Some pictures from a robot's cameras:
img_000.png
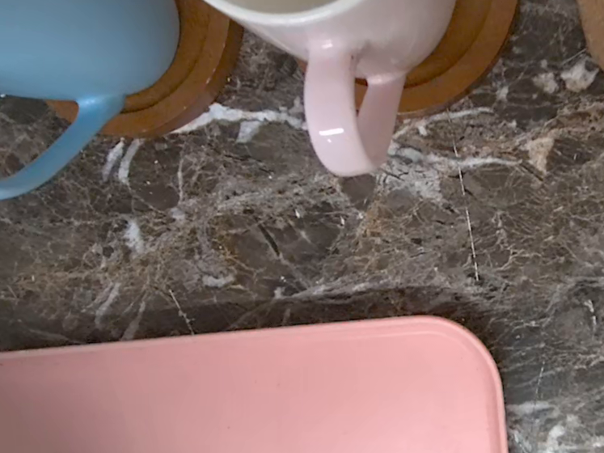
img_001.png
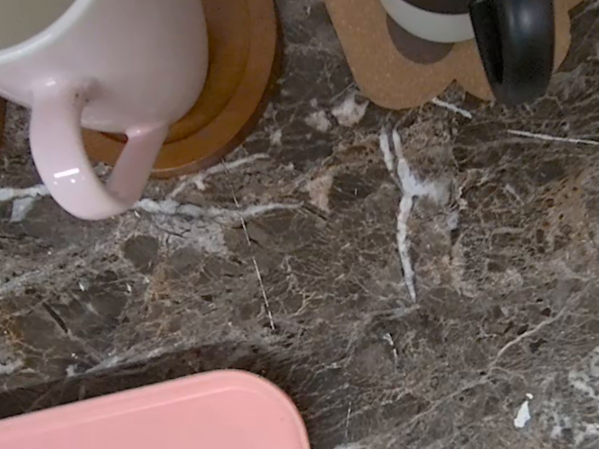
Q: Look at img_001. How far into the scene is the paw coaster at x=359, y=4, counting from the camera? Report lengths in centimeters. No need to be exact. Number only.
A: 26
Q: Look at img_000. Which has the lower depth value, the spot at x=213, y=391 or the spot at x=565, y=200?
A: spot at x=565, y=200
